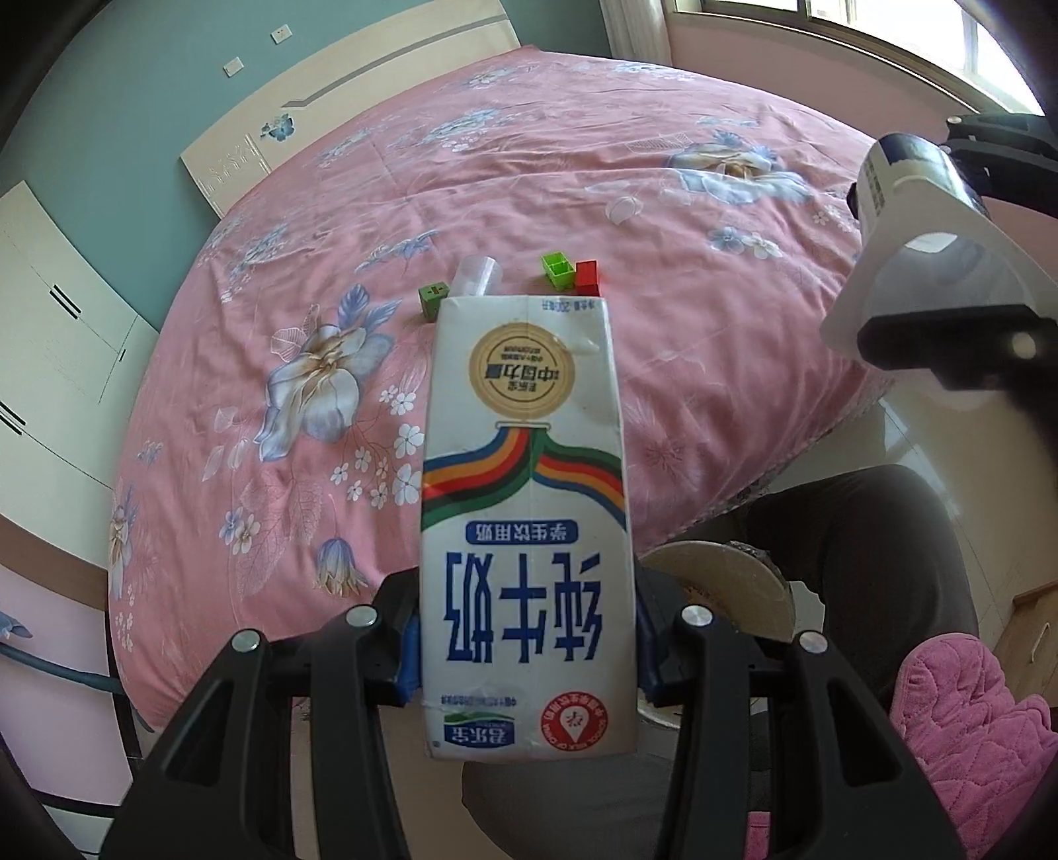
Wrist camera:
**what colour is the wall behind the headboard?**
teal green

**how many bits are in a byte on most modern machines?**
8 bits

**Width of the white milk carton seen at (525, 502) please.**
My estimate is 4.6 centimetres.

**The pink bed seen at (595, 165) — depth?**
It's about 49.4 centimetres away.

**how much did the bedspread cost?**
Can't tell the price of the bedspread from a photo.

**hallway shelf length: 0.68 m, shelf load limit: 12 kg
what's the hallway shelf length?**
The hallway shelf is 0.68 m long.

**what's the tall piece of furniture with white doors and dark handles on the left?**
a wardrobe

